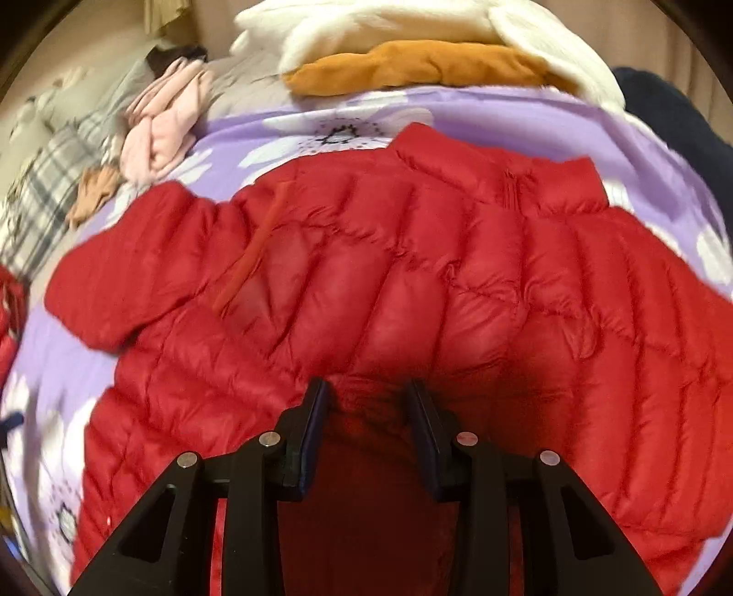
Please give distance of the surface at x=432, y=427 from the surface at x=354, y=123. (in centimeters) 32.3 centimeters
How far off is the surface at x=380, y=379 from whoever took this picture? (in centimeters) 11.4 centimeters
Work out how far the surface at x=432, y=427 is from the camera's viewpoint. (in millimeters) 83 millimeters
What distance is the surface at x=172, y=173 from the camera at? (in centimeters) 35.2 centimeters
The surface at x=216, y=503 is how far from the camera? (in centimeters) 6.3 centimeters
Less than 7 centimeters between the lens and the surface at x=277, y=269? no
